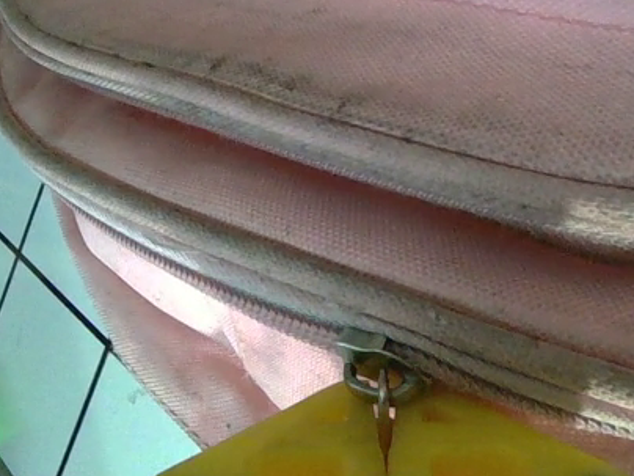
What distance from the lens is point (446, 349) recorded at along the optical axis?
85mm

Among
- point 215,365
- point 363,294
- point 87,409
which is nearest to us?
point 363,294

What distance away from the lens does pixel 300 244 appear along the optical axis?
0.317ft

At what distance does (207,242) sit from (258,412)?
0.04 meters

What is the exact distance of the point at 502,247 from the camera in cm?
8.8

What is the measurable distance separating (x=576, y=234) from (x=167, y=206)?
68 mm

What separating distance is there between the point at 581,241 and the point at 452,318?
0.82 inches

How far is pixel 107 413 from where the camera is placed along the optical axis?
308mm

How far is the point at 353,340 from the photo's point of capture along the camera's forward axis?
0.293ft

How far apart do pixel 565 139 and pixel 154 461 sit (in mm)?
251

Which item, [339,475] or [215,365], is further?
[215,365]

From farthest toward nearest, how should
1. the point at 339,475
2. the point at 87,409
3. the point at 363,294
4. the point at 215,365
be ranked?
1. the point at 87,409
2. the point at 215,365
3. the point at 363,294
4. the point at 339,475

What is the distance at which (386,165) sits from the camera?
9.4 cm

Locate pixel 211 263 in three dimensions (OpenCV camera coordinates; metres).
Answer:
(-0.017, 0.004, 0.104)

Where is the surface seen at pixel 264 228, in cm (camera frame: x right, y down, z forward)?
(-0.8, -0.2, 10.1)

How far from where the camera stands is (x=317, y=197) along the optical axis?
10.1 cm

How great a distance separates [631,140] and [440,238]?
30 mm

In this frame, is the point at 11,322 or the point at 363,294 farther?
the point at 11,322

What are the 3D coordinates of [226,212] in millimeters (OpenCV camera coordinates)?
(-15, -4, 106)

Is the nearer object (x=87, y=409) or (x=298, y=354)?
(x=298, y=354)

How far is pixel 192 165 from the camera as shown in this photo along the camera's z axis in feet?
0.38

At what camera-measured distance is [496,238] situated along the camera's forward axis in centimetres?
8.9
